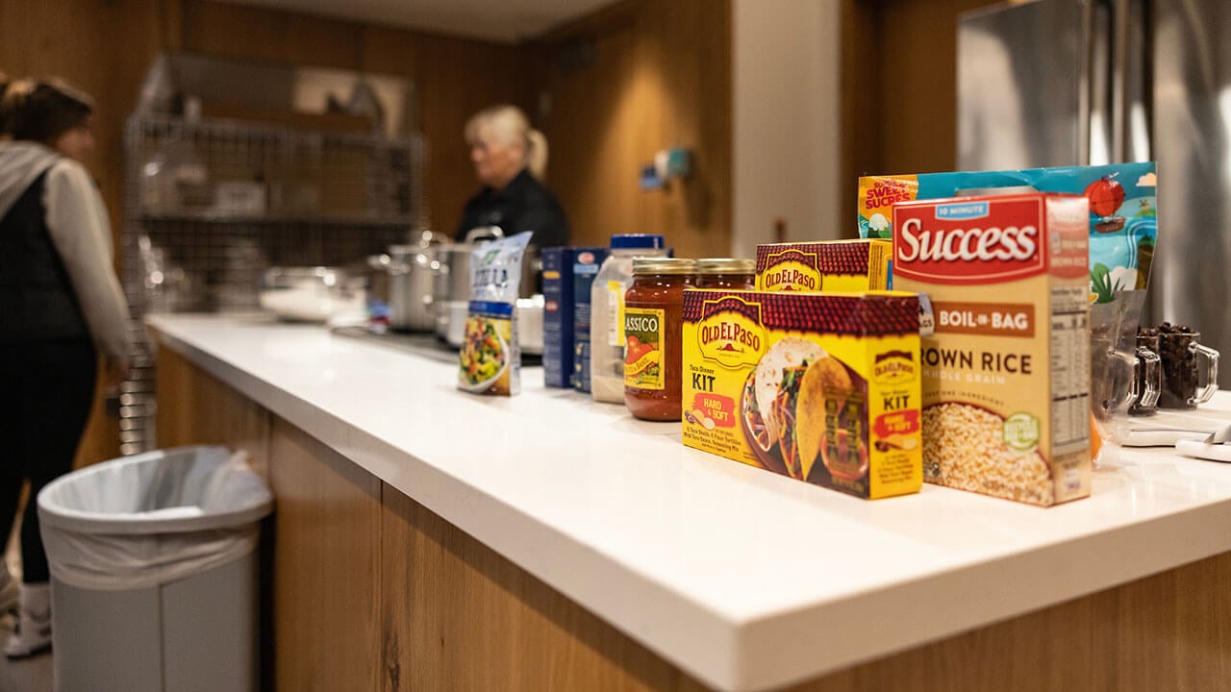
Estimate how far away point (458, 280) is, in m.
1.90
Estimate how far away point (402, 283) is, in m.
2.23
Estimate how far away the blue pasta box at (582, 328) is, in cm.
130.6
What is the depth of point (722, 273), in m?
1.07
